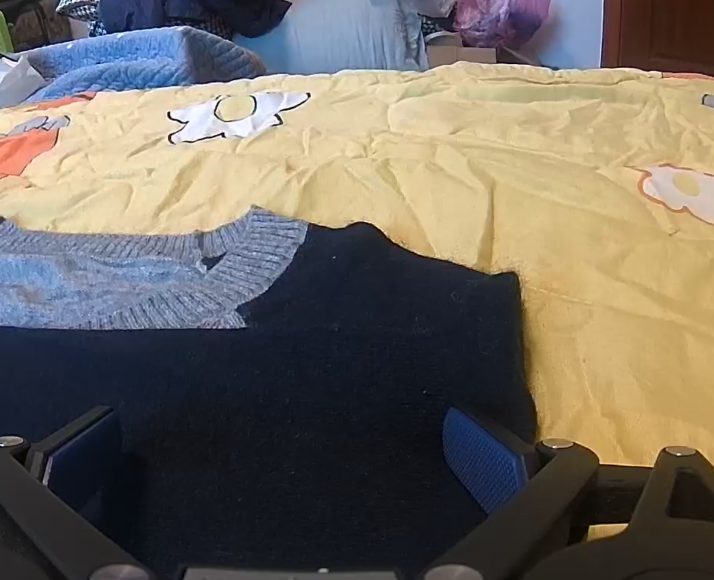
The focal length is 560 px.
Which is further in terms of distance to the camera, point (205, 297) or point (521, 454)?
point (205, 297)

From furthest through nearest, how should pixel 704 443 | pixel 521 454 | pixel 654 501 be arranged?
1. pixel 704 443
2. pixel 521 454
3. pixel 654 501

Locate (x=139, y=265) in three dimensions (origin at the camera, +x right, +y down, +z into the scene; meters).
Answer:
(-0.093, -0.010, 0.231)

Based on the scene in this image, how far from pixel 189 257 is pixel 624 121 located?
277mm

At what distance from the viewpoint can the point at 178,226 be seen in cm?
25.9

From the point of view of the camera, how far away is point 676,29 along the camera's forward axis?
1678 mm

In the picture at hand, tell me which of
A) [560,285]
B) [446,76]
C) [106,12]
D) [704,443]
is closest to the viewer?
[704,443]

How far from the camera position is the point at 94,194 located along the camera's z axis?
0.947 feet

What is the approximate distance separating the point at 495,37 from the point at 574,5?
1.541 ft

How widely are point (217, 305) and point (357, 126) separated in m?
0.18

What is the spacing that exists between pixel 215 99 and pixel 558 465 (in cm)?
38.8

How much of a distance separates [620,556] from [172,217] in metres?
0.25

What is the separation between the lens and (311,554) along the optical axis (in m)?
0.11

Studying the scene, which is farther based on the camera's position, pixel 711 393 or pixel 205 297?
pixel 205 297

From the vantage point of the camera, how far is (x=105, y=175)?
300mm

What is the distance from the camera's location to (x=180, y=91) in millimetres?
452

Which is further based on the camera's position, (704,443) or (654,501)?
(704,443)

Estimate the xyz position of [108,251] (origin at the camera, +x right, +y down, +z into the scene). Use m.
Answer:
(-0.113, -0.018, 0.243)

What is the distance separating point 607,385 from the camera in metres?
0.16

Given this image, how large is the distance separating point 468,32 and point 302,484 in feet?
5.68

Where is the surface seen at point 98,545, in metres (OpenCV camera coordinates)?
(-0.031, 0.032, 0.060)

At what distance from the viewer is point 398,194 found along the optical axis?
0.26m

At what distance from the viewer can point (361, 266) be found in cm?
21.1
